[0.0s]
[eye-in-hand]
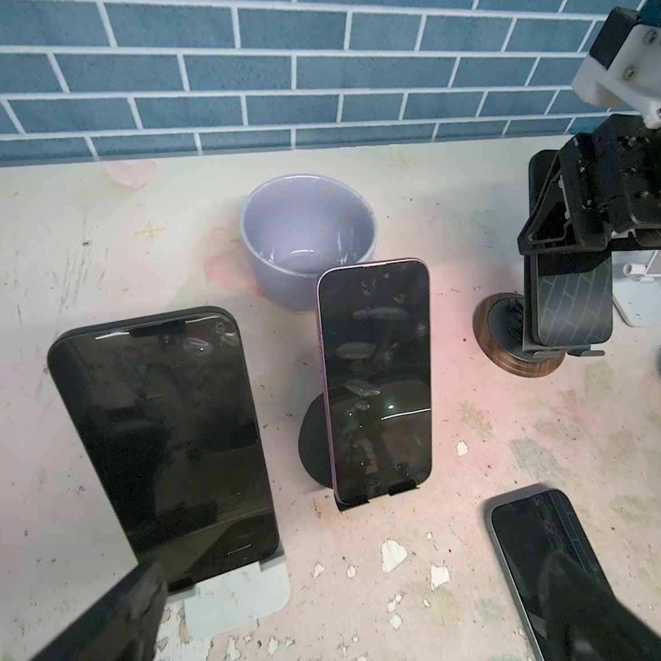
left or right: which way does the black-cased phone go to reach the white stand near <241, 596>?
left
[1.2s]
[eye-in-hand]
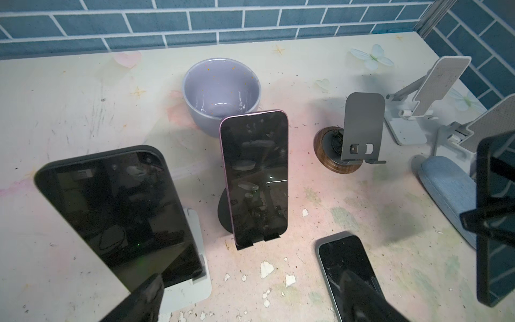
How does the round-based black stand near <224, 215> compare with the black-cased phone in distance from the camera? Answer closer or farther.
farther
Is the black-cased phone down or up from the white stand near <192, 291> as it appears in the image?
up
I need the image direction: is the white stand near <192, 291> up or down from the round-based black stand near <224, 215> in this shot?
down
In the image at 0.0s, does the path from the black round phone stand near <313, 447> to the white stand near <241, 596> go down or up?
down
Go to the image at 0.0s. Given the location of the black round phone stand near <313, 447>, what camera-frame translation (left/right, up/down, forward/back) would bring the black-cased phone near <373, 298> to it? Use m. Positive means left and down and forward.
(0.043, 0.100, 0.084)
